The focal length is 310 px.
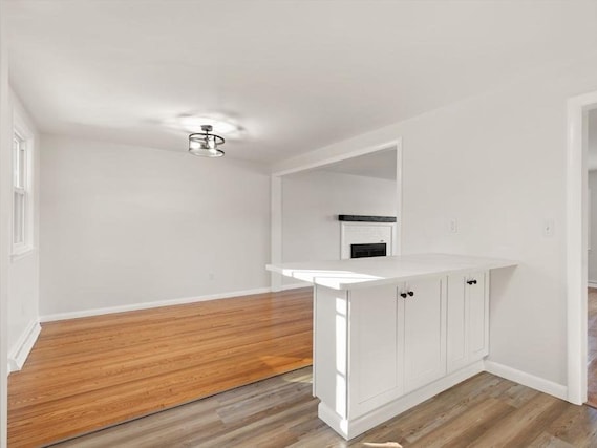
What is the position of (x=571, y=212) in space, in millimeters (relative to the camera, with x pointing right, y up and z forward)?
(1919, 81, 2114)

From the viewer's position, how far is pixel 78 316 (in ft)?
14.2

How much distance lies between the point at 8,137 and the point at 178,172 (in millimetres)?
3377

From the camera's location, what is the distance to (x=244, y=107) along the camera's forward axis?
3.07m

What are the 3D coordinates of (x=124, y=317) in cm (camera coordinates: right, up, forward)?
(-238, -128, 434)

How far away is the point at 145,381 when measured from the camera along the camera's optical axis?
257 cm

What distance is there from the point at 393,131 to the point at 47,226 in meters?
4.52

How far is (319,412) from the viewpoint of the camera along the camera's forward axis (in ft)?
6.61

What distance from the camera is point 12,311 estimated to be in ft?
9.46

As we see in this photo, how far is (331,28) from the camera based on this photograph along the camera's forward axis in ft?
5.94

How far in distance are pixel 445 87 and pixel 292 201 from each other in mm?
3810

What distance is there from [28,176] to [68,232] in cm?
93

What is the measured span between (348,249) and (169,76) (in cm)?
499

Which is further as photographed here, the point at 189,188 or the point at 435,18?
the point at 189,188

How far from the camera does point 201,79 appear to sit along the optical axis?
2483mm

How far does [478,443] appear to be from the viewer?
5.73 feet

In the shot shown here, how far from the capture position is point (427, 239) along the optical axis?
10.3 ft

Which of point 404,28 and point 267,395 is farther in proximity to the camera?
point 267,395

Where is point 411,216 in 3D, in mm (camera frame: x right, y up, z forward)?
(1222, 79, 3297)

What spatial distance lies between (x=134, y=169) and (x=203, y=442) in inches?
158

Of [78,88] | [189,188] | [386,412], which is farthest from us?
[189,188]

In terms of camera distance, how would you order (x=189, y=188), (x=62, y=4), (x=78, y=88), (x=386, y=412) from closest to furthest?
(x=62, y=4), (x=386, y=412), (x=78, y=88), (x=189, y=188)

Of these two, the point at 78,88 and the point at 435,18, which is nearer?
the point at 435,18
